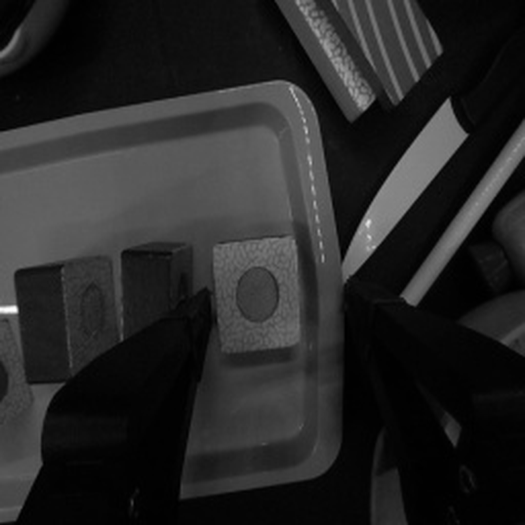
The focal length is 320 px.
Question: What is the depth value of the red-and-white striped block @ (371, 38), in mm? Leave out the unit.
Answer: 129

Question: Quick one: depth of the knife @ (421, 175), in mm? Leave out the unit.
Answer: 158

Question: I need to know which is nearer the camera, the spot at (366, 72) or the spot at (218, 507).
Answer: spot at (366, 72)

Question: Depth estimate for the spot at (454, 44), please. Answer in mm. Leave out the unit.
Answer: 153

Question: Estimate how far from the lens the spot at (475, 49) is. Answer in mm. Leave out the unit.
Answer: 154

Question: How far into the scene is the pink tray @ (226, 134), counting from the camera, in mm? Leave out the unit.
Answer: 157

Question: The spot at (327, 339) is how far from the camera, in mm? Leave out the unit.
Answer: 157

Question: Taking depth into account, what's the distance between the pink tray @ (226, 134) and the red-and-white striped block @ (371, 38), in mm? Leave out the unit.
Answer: 71

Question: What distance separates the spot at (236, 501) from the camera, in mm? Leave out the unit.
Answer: 174

